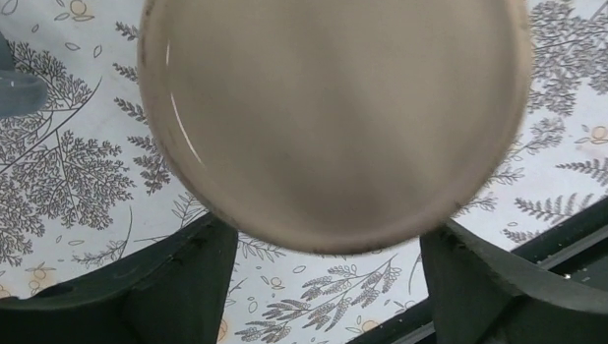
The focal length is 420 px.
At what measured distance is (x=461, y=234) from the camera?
4.13 inches

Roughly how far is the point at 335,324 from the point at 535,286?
0.210m

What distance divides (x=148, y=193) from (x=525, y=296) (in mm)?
213

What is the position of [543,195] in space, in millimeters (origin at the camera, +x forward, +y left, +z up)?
(231, -136, -13)

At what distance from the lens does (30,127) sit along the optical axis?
0.231 meters

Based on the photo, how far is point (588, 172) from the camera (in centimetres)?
22.5

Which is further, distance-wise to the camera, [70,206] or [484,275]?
[70,206]

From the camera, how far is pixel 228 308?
0.876 feet

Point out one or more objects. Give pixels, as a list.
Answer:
- beige mug (336,74)

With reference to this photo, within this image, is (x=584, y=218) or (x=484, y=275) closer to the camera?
(x=484, y=275)

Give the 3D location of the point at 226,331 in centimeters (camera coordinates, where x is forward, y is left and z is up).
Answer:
(27.4, 4.8, -10.1)

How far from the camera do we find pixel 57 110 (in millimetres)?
227

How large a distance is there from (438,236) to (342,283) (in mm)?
146

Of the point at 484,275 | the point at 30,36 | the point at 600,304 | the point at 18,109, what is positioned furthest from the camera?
the point at 30,36

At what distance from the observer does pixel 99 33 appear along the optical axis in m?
0.211

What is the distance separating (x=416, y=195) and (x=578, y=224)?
0.633 ft

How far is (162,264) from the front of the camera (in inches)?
3.59

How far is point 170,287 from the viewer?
0.090 metres
